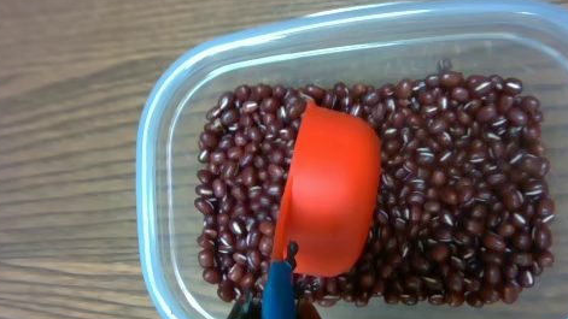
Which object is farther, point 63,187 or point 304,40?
point 63,187

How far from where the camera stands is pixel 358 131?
13.6cm

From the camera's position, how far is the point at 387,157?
15.8 cm

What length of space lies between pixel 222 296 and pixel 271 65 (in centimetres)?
9.2

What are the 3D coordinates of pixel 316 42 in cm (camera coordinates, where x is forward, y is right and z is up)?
(13.4, 1.1, 3.9)

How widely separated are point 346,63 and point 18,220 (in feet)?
0.741

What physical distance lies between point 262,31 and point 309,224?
66 mm

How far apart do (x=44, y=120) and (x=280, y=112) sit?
0.558 ft

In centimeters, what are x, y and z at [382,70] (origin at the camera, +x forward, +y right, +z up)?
(15.0, 3.8, 3.4)

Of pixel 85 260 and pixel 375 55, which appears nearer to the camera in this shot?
pixel 375 55

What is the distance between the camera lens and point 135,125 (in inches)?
8.98

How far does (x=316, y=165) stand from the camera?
0.416ft

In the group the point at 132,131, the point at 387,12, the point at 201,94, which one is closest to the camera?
the point at 387,12

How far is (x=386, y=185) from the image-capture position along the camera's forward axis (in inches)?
6.19

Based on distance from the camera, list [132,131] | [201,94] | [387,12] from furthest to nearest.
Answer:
[132,131]
[201,94]
[387,12]

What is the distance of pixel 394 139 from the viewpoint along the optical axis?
15.8cm

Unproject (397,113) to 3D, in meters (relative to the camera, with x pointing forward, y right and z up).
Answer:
(0.158, 0.046, 0.018)

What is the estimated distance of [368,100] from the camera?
0.160m

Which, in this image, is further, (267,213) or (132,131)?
(132,131)

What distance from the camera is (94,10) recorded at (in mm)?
241

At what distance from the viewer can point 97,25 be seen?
0.240 meters

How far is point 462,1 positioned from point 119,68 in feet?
0.619
